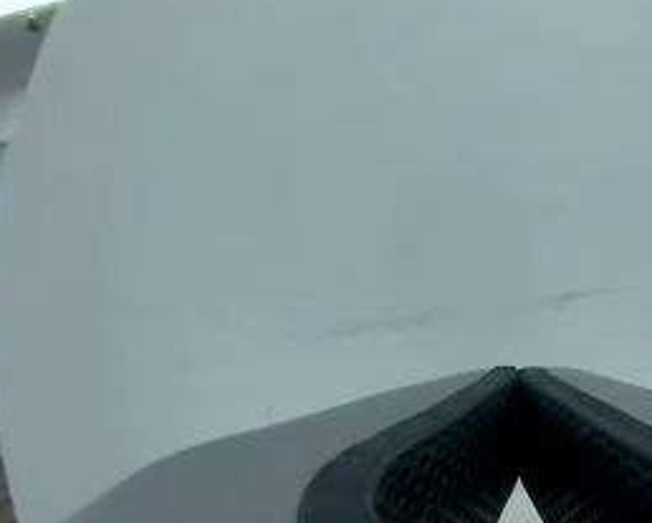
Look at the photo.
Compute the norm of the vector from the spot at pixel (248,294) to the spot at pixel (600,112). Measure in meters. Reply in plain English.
Measured in 3D, the distance from the spot at pixel (248,294) to the spot at pixel (600,112) is 0.709m.
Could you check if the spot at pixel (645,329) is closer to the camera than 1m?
yep
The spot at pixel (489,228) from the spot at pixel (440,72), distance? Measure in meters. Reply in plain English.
The direct distance between the spot at pixel (489,228) and the spot at pixel (440,72) works out to 0.310m.
